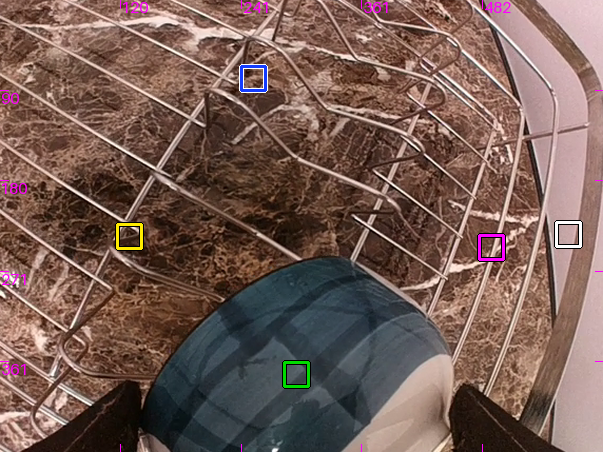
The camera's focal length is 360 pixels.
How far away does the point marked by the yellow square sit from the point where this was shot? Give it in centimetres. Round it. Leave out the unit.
18
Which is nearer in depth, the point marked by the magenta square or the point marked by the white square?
point marked by the magenta square
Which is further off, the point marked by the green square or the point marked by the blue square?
point marked by the blue square
